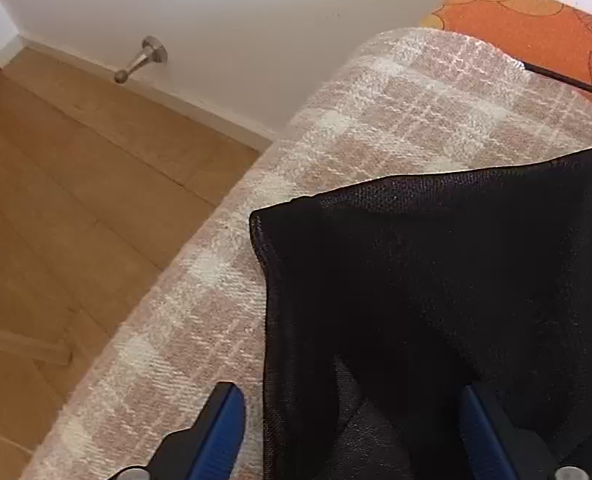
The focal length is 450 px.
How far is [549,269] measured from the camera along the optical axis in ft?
0.399

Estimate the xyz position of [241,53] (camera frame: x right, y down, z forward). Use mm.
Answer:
(-65, -209, 475)

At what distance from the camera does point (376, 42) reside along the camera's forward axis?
0.659 feet

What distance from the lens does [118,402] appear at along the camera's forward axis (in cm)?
13.6

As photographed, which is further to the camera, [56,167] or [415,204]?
[56,167]

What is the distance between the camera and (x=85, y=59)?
0.784m

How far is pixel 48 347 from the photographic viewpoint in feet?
1.765

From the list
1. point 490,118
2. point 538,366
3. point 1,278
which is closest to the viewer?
point 538,366

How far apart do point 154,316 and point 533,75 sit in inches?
7.24

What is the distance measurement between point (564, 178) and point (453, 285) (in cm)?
5.8

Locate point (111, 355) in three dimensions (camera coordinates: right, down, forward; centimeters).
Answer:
(-6.6, 3.9, 14.6)

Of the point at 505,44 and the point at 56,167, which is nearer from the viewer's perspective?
the point at 505,44

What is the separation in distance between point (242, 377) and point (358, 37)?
312 mm

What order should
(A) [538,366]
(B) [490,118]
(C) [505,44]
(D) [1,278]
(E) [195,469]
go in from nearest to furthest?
(E) [195,469]
(A) [538,366]
(B) [490,118]
(C) [505,44]
(D) [1,278]

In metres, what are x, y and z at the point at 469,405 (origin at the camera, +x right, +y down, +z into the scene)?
(0.042, 0.041, 0.100)

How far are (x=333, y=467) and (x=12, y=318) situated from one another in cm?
68.6

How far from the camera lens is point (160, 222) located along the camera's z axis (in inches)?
23.74

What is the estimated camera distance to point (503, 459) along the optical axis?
0.251 ft

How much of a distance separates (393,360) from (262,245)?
5.7 centimetres

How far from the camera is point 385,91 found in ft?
0.599

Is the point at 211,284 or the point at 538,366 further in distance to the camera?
the point at 211,284

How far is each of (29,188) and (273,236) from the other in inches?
29.36

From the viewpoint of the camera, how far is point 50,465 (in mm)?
129
